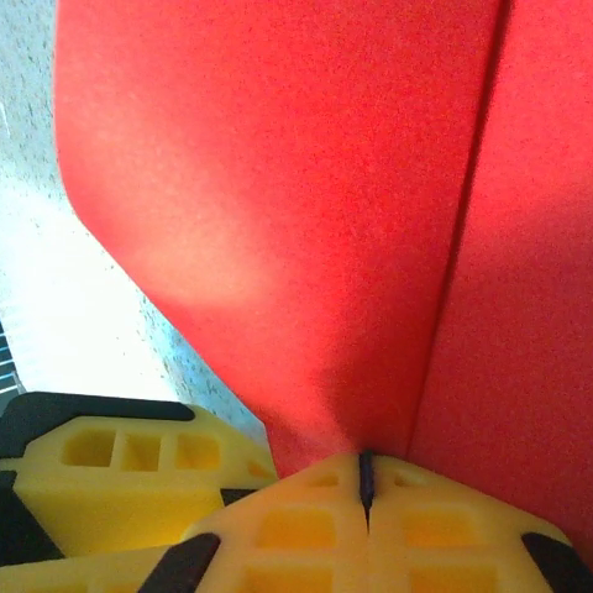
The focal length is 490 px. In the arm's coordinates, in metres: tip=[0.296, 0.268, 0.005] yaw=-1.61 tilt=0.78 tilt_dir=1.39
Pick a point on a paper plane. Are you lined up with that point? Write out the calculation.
Paper plane: pixel (337, 222)
Spot straight below the gripper: (372, 480)
Error right in the image ~ -0.002 m
Error up in the image ~ 0.050 m
Image right, in the arm's axes = (cos(yaw), sin(yaw)) = (cos(-1.61), sin(-1.61)) = (-0.039, -0.999)
Image up, in the arm's axes = (-sin(yaw), cos(yaw)) = (0.999, -0.039)
Move = error right * image right + error up * image up = -0.002 * (-0.039, -0.999) + 0.050 * (0.999, -0.039) = (0.050, 0.000) m
Target = tip + move = (0.296, 0.268) + (0.050, 0.000) = (0.346, 0.268) m
Distance to move = sqrt(0.050**2 + 0.000**2) = 0.050 m
Lined up (within 0.02 m)? 0.050 >= 0.02, so no
